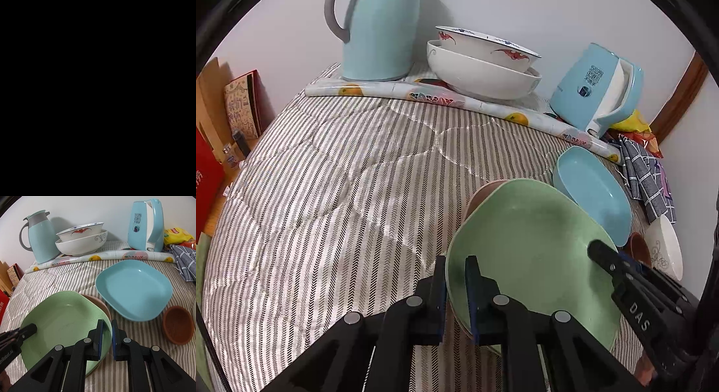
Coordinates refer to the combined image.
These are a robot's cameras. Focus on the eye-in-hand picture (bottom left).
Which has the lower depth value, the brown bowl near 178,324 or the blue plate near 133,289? the brown bowl
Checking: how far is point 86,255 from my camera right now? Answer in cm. 28.0cm
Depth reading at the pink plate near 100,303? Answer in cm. 14.4cm
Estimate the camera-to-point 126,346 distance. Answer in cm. 6.6cm
